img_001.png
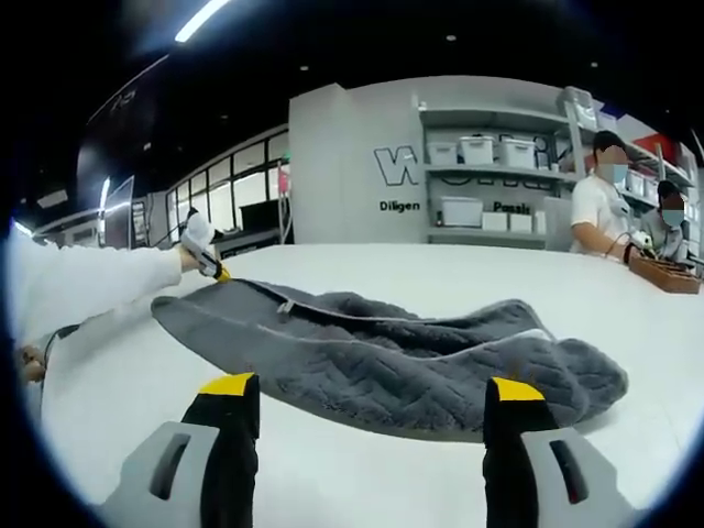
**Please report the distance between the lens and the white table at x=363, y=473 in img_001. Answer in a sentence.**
Relative to the camera, the white table at x=363, y=473 in img_001 sits at a depth of 110 millimetres.

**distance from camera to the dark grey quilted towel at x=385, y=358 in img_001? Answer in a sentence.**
Looking through the camera, the dark grey quilted towel at x=385, y=358 in img_001 is about 205 millimetres away.

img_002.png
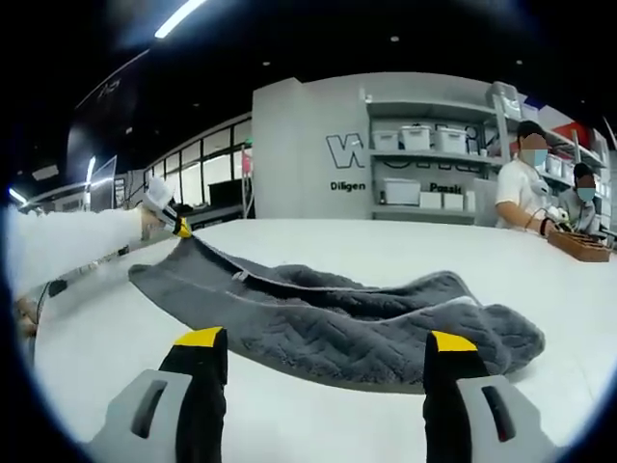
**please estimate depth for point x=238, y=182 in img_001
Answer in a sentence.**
By my estimate, point x=238, y=182 in img_001 is 3891 millimetres from the camera.

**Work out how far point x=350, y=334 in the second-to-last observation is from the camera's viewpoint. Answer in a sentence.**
By my estimate, point x=350, y=334 in the second-to-last observation is 268 millimetres from the camera.

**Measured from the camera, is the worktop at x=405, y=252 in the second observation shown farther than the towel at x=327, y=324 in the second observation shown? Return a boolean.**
true

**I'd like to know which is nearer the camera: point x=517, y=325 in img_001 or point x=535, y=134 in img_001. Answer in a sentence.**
Comparing point x=517, y=325 in img_001 with point x=535, y=134 in img_001, the nearer to the camera is point x=517, y=325 in img_001.

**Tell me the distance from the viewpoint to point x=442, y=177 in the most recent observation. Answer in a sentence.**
Along the camera's viewing axis, point x=442, y=177 in the most recent observation is 2140 millimetres out.

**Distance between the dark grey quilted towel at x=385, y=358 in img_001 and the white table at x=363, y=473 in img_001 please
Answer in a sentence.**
distance from the dark grey quilted towel at x=385, y=358 in img_001 to the white table at x=363, y=473 in img_001 is roughly 110 millimetres

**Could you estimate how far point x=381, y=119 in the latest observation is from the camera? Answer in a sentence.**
The distance from the camera to point x=381, y=119 in the latest observation comes out to 2150 millimetres.

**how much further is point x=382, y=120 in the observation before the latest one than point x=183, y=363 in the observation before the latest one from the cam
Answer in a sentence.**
The depth offset of point x=382, y=120 in the observation before the latest one relative to point x=183, y=363 in the observation before the latest one is 2100 millimetres.

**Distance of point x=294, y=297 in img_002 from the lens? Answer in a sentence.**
Along the camera's viewing axis, point x=294, y=297 in img_002 is 283 millimetres out.

